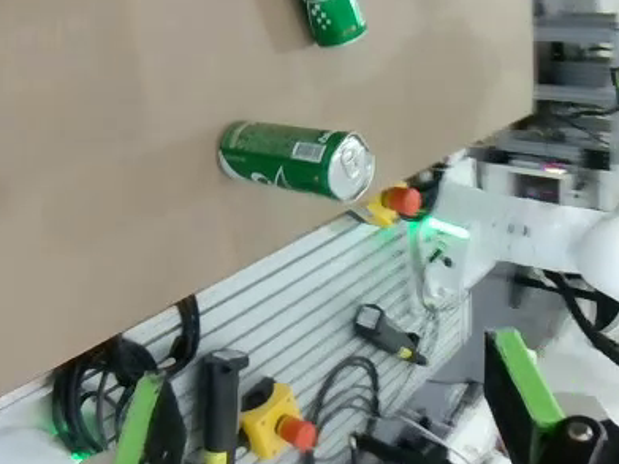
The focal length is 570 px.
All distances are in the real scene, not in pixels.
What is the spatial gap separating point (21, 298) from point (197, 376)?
330mm

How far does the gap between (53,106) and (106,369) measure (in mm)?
292

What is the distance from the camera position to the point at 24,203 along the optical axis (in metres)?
0.372

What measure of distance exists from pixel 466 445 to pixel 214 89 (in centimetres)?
93.0

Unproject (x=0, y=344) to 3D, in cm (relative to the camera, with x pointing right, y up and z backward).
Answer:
(-22.6, -8.4, -37.5)

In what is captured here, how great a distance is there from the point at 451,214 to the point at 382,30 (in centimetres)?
41.8

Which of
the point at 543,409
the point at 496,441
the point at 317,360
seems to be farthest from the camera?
the point at 496,441

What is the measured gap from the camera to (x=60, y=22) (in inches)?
14.23

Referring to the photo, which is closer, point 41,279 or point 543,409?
point 543,409

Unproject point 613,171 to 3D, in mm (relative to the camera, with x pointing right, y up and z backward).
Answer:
(1464, 282, -2495)

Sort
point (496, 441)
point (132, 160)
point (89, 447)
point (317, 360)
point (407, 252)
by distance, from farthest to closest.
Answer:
point (496, 441) → point (407, 252) → point (317, 360) → point (89, 447) → point (132, 160)

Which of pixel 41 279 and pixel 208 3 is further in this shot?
pixel 208 3

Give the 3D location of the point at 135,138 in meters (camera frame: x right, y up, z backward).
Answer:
(-0.135, 0.072, -0.429)

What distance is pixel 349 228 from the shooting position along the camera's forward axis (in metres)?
0.853

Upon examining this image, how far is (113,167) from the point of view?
16.56 inches

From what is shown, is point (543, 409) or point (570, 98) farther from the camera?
point (570, 98)

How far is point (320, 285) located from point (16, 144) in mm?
533

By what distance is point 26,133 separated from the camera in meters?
0.362

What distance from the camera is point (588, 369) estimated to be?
127.97 inches

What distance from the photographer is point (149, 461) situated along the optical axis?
11.7 cm

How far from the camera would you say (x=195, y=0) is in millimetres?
440

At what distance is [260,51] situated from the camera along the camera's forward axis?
0.504m

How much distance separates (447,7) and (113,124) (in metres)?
0.504
